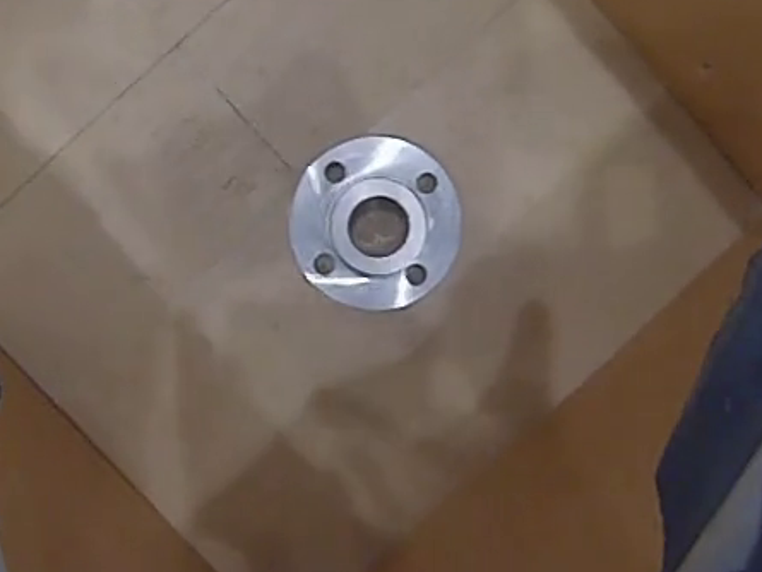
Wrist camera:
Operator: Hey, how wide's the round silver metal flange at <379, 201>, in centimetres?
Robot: Approximately 5.5 centimetres.
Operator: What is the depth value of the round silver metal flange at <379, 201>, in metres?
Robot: Approximately 0.256 metres.
